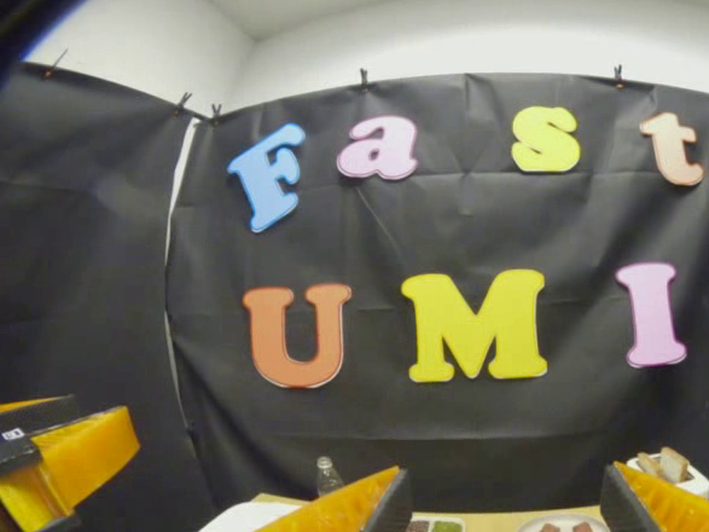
From the look of it, the point at (612,137) is 0.933 metres from the camera.
The distance between the camera and the point at (265,231) comes out to 1.102 metres.
The distance between the lens and the point at (628,87) is 0.963 metres.
Going straight from the point at (701,377) to the point at (265,231) covers 1.309 metres.
Relative to the camera, the point at (608,191) sits at a depth of 0.898 metres.
Relative to the camera, the point at (312,495) sits at a depth of 0.937 metres.
The z-distance from the camera to the point at (577,208) is 0.918 metres.
Seen from the camera, the point at (701,377) lies at a depth of 0.684 metres.
